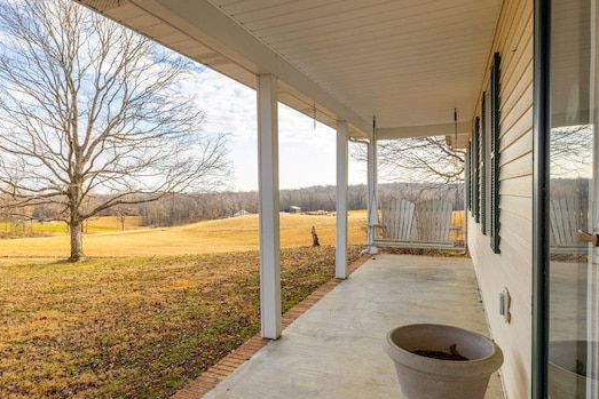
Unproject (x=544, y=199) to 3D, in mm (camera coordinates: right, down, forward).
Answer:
(804, 1, 1220)

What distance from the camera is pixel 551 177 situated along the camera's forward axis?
1.20m

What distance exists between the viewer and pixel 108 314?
4.04 m

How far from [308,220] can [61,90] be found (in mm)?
6047

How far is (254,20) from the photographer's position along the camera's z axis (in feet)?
7.73

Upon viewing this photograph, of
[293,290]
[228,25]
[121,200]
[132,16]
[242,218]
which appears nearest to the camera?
[132,16]

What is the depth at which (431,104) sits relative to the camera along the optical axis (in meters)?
5.00

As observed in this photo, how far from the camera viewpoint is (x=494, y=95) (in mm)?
2641

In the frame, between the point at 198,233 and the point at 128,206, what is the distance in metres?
1.59

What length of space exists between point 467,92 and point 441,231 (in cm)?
271

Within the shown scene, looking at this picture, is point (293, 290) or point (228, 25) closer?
point (228, 25)

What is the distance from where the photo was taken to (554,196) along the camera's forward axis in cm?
116

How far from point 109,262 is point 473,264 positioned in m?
6.05

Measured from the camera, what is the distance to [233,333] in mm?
3337

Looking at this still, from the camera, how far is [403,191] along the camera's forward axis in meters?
10.5

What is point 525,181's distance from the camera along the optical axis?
5.52 feet

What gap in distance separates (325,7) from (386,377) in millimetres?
2406

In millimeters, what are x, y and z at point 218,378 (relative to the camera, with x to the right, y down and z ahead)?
(-543, 1194, 2307)

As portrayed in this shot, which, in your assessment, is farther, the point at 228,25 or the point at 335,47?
the point at 335,47

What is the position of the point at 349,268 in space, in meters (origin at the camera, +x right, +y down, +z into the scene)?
(0.80, 1.12, 5.81)

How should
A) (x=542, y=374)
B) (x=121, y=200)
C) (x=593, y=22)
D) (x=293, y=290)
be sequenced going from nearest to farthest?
(x=593, y=22) → (x=542, y=374) → (x=293, y=290) → (x=121, y=200)

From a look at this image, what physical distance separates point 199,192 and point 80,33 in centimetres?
318
